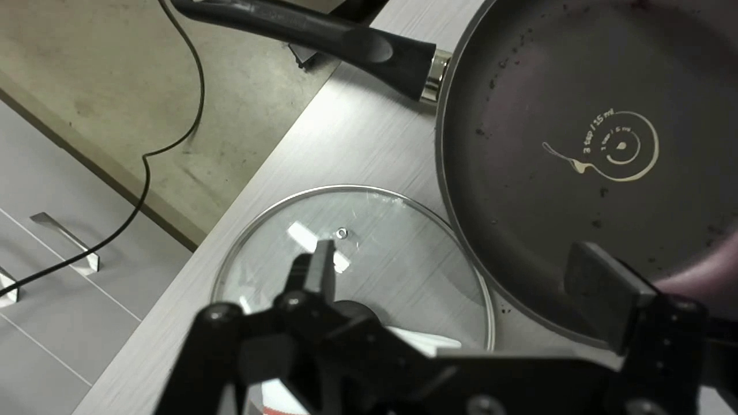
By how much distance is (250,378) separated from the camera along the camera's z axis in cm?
11.0

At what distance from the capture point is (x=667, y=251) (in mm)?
352

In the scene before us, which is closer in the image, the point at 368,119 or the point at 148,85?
the point at 368,119

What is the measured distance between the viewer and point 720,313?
1.064 ft

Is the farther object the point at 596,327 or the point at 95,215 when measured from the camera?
the point at 95,215

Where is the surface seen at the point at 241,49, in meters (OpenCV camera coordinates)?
(-0.370, -0.461, 1.231)

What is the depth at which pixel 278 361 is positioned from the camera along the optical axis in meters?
0.113

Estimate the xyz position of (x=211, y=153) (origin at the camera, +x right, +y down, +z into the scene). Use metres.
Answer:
(-0.471, -0.165, 1.266)

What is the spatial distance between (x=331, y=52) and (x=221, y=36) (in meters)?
1.097

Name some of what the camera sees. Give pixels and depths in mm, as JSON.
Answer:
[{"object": "pan", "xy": [577, 195], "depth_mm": 353}]

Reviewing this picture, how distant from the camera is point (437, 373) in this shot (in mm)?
83

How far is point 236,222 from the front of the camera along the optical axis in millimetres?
381

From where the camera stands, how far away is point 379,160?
36.8 cm

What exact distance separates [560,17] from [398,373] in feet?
1.152

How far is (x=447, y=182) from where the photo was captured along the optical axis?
308mm

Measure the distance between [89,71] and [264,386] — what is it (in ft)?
4.186

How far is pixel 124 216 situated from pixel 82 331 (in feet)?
1.444

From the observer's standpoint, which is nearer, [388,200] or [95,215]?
[388,200]
